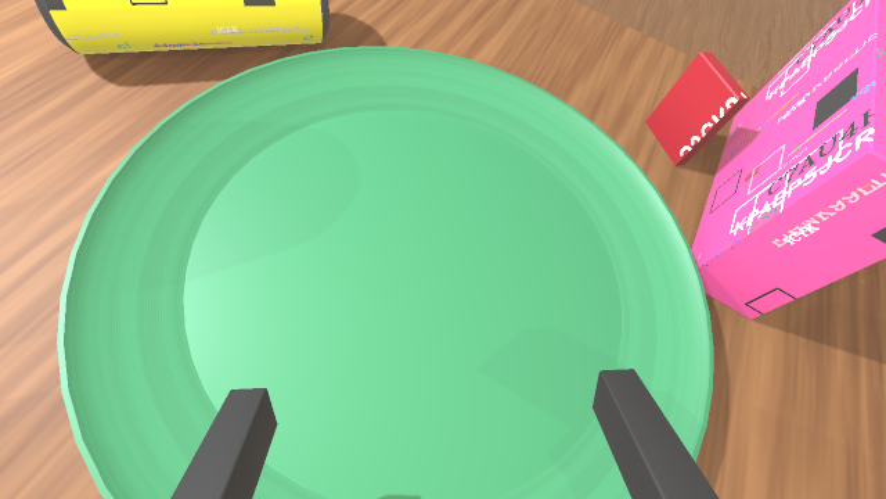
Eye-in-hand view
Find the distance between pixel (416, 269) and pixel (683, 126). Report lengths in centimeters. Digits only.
19.2
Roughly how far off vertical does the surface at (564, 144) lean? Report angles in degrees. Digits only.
69
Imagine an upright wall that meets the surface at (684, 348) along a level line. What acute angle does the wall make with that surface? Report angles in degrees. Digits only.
64
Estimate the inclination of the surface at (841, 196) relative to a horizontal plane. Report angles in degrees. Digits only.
90
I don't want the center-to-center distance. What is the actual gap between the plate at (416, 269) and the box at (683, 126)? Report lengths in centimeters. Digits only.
4.9
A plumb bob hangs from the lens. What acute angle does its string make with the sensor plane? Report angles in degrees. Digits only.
59
